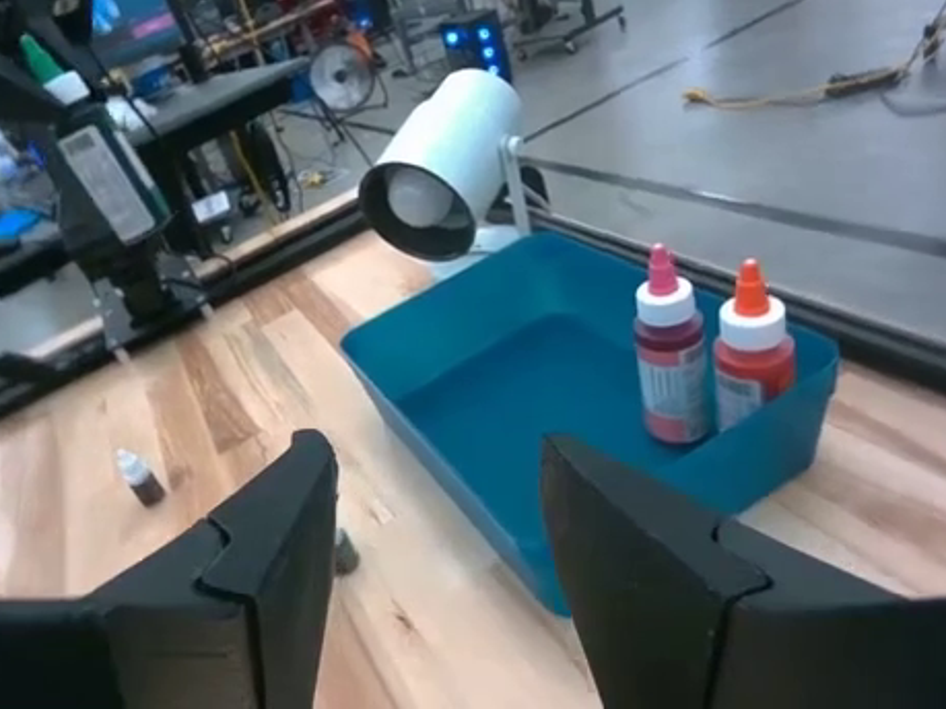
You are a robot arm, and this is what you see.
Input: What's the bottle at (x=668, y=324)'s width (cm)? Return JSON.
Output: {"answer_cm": 3.3}
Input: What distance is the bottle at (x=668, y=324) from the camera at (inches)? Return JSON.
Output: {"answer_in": 13.6}
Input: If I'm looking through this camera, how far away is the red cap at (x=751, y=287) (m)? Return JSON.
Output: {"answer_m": 0.307}
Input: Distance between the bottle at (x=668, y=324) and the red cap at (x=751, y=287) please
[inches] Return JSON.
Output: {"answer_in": 1.9}
